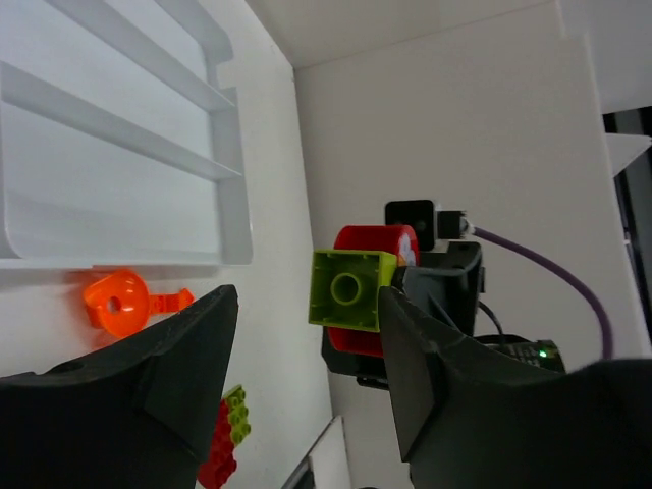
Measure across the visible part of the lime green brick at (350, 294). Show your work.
Actual size ≈ 3.3 cm
Edge pixels: (346, 329), (356, 250)
Size in pixels = √((356 − 346)² + (329 − 250)²) = 80 px
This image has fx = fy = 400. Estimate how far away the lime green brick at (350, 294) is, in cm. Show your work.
Depth = focal length × actual size ÷ size in pixels = 400 × 3.3 ÷ 80 = 16.5 cm
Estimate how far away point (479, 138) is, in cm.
74.9
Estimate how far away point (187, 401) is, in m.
0.10
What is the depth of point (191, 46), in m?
0.43
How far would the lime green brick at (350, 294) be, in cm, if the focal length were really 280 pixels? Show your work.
Depth = focal length × actual size ÷ size in pixels = 280 × 3.3 ÷ 80 = 11.6 cm
